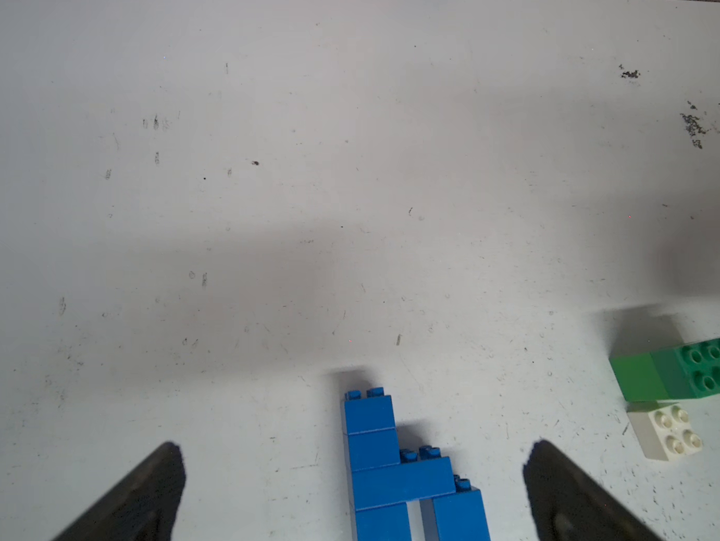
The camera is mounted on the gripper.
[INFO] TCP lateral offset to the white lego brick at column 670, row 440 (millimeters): right 231
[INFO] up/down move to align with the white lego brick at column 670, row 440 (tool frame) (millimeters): down 138
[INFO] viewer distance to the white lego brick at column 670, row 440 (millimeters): 255
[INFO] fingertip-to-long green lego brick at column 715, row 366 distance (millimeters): 288
